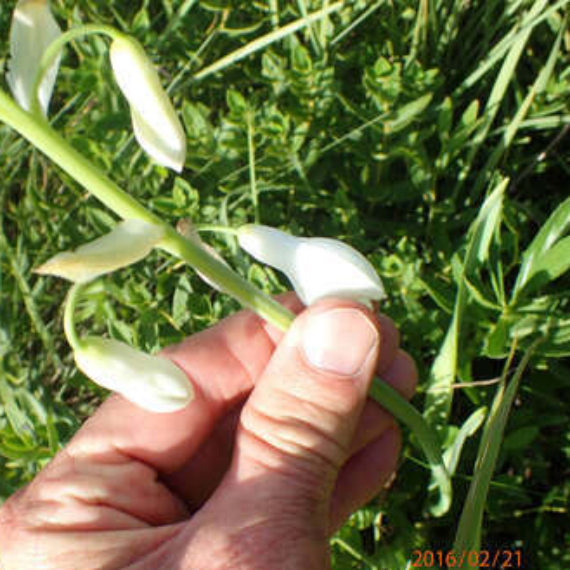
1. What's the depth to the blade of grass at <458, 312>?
376 mm.
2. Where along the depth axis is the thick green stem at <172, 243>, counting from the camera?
341 mm.
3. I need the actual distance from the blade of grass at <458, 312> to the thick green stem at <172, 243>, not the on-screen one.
107 mm.
